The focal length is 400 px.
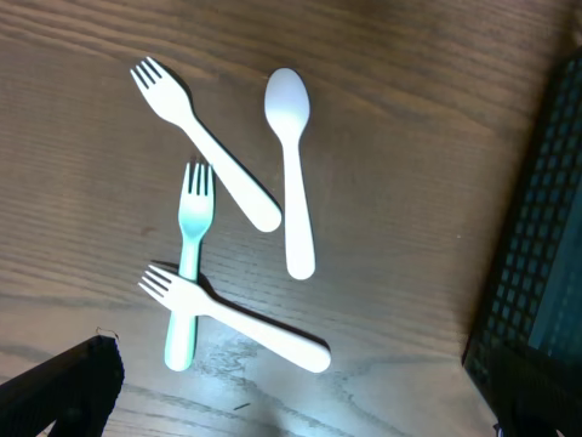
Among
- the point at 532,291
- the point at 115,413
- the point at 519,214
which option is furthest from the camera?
the point at 115,413

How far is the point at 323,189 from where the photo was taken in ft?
1.008

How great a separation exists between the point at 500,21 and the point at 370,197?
0.170 metres

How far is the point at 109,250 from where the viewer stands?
0.307 meters

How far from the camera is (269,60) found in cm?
30.0

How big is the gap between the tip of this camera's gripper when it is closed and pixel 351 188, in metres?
0.225

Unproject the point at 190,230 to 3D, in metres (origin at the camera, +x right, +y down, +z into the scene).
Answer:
(-0.075, 0.009, 0.300)

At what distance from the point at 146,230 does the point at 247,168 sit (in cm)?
9.2

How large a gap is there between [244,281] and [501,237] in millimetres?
208

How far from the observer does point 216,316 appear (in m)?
0.309

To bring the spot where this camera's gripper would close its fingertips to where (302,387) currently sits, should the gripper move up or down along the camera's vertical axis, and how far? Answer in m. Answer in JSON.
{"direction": "down", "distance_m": 0.103}

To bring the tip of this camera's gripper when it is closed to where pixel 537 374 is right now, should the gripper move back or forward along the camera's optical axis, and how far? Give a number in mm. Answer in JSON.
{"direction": "back", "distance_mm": 24}

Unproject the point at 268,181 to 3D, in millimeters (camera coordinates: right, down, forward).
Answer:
(-17, -29, 306)

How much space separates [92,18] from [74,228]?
0.159 metres

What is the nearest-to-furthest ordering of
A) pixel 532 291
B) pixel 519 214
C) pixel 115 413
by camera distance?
pixel 532 291, pixel 519 214, pixel 115 413

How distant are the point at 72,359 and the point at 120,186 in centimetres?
24.3

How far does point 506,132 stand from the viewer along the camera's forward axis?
0.307m

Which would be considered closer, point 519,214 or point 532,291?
point 532,291

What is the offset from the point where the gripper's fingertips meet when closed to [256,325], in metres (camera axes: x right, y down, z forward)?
(-0.028, 0.051, 0.216)

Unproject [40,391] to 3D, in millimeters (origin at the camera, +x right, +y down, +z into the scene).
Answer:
(-46, 32, 73)

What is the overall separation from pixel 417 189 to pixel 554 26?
6.57 inches

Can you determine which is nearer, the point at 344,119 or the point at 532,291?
the point at 532,291

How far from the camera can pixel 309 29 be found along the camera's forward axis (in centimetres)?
29.9

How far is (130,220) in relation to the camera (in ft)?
1.004

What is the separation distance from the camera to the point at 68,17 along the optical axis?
0.296m

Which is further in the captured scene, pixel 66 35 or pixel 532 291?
pixel 66 35

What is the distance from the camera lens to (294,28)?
0.299 m
